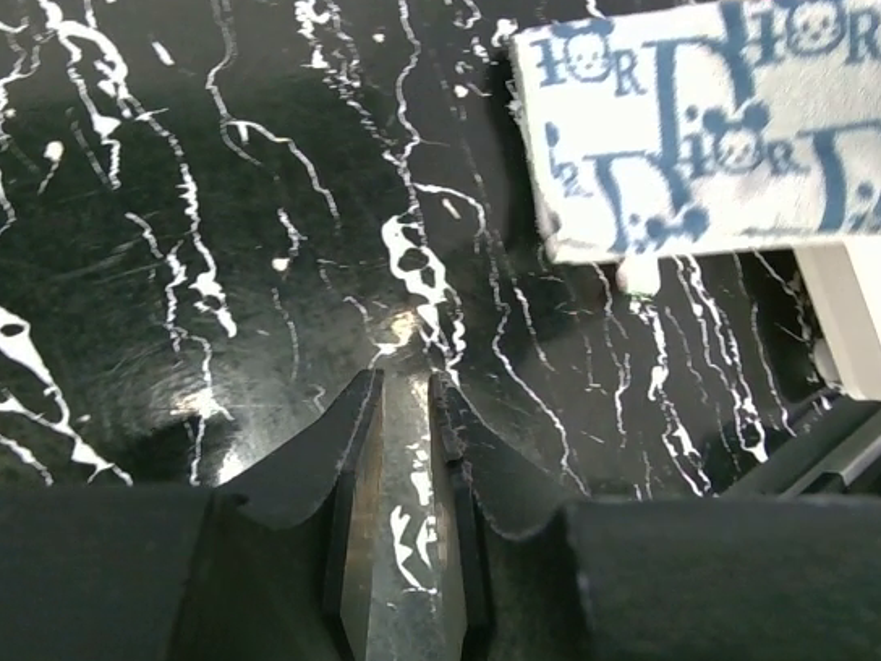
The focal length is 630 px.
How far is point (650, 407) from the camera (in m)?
0.346
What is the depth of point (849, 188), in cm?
29.3
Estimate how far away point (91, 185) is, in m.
0.228
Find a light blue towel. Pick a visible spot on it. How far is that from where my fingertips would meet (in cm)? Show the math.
Where the fingertips would meet: pixel (405, 394), depth ≈ 14.9 cm
Light blue towel: pixel (723, 127), depth ≈ 29.1 cm
Ahead = object depth - fingertip depth = 29.1 - 14.9 = 14.2 cm
Right of the fingertips ≈ 14.6 cm
Down from the fingertips ≈ -10.5 cm
Total distance = √(ahead² + right² + down²) = √(14.2² + 14.6² + (-10.5)²) = 22.9 cm
